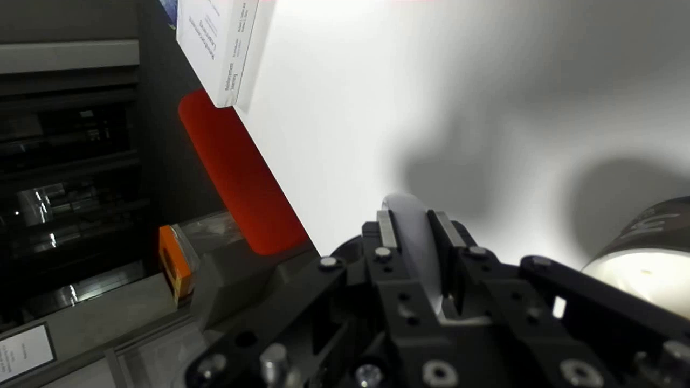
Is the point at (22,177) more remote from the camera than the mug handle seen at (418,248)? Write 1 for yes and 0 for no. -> 1
